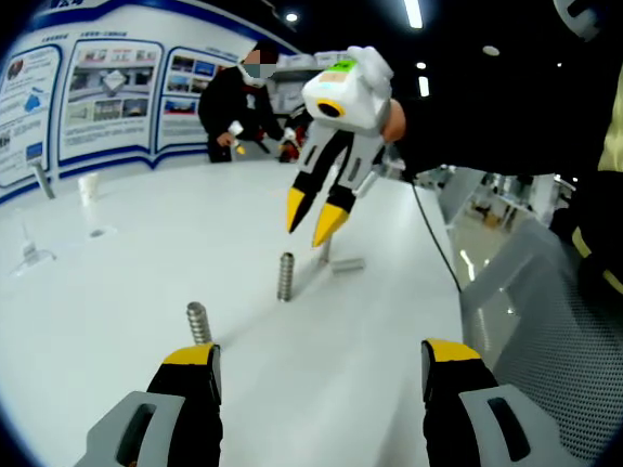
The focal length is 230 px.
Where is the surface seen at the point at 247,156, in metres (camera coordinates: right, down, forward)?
(-0.434, -0.521, 1.454)

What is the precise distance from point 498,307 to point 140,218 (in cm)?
67.7

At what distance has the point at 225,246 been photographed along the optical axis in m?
0.35

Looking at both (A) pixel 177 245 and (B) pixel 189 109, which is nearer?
(A) pixel 177 245

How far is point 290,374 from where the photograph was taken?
0.543ft

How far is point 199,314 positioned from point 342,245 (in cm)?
30.6

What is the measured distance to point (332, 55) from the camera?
76.73 inches

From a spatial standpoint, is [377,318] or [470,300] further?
[470,300]

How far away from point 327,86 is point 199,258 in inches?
10.85

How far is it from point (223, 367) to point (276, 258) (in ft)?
0.65

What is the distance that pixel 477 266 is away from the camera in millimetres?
2103

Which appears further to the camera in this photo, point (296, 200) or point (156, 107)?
point (156, 107)

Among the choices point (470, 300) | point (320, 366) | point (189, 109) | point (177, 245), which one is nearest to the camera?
point (320, 366)

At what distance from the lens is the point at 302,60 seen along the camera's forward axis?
211.0 cm

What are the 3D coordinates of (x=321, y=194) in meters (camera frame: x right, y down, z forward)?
(0.032, -0.130, 0.759)

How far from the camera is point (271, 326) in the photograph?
0.702 ft

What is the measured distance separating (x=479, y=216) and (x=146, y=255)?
18.588ft

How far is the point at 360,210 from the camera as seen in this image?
64.5 centimetres

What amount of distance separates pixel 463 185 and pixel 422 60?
377.2 centimetres

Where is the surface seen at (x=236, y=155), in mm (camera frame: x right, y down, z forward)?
(-490, -511, 1389)

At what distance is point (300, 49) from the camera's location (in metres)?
2.98

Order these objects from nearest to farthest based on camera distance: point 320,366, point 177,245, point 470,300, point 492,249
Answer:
point 320,366, point 470,300, point 177,245, point 492,249

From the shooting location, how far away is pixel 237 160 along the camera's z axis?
1.40 meters
